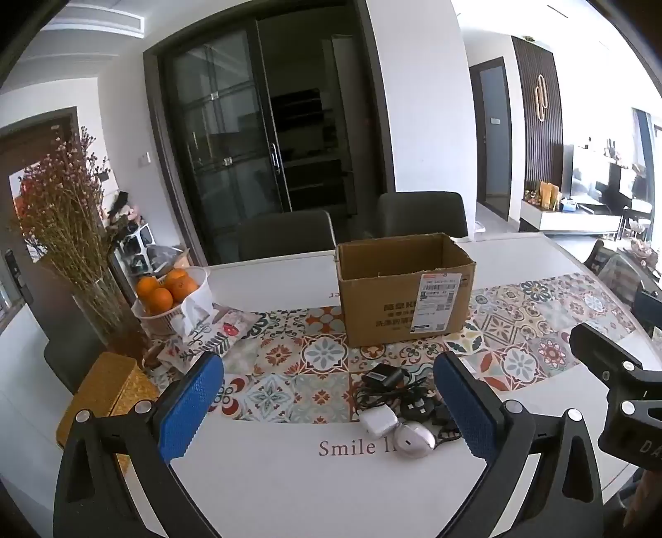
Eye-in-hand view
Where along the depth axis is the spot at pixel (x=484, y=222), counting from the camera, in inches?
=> 104.8 in
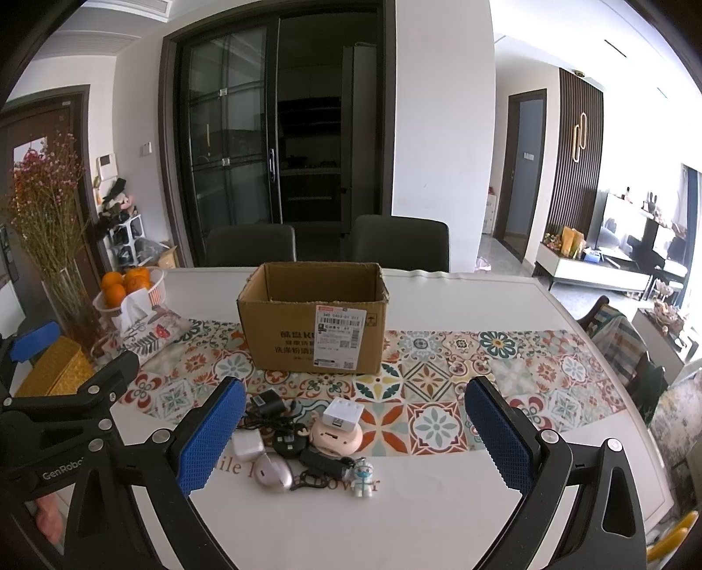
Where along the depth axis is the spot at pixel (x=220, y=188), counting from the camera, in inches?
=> 62.8 in
